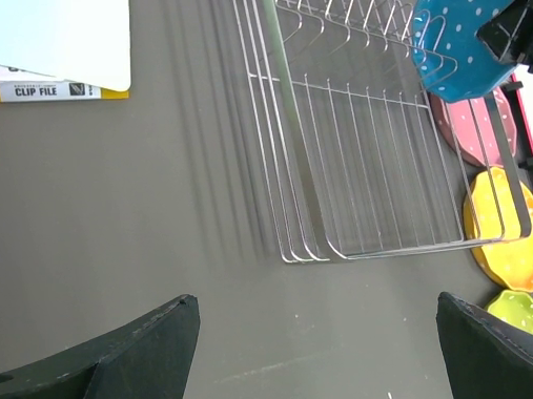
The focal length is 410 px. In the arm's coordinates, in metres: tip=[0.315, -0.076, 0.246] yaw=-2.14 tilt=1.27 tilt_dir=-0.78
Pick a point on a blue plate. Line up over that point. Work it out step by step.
Blue plate: pixel (458, 68)
Spot straight below the gripper: (166, 353)
Gap right in the picture ≈ 0.270 m
Gap up in the picture ≈ 0.332 m
Picture right, in the arm's axes = (cos(yaw), sin(yaw)) = (cos(-2.14), sin(-2.14)) = (-0.539, -0.842)
Picture up, in the arm's axes = (-sin(yaw), cos(yaw)) = (0.842, -0.539)
Move = gap right × picture right + gap up × picture up = 0.270 × (-0.539, -0.842) + 0.332 × (0.842, -0.539) = (0.134, -0.406) m
New position = tip + move = (0.315, -0.076) + (0.134, -0.406) = (0.449, -0.482) m
Distance to move = √(0.134² + (-0.406)²) = 0.428 m
Lined up already (within 0.02 m)? 0.428 ≥ 0.02, so no
